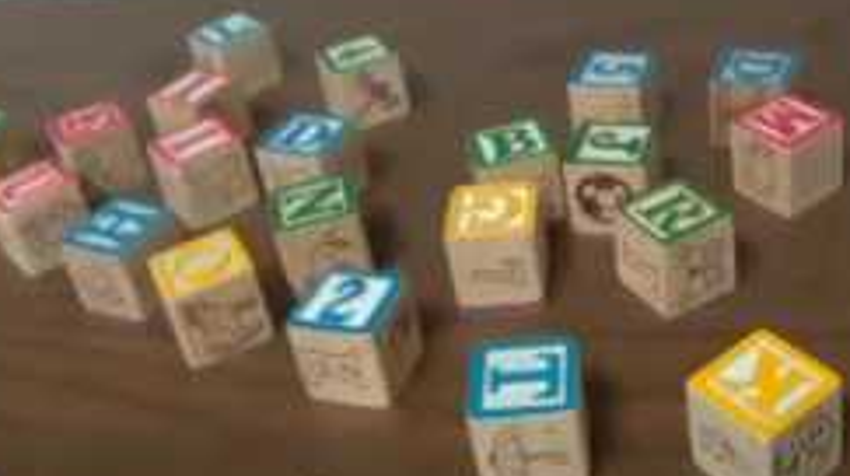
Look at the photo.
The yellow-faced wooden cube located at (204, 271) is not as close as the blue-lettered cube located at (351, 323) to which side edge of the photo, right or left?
right

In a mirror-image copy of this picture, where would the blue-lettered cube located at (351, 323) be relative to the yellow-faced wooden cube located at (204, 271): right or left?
left

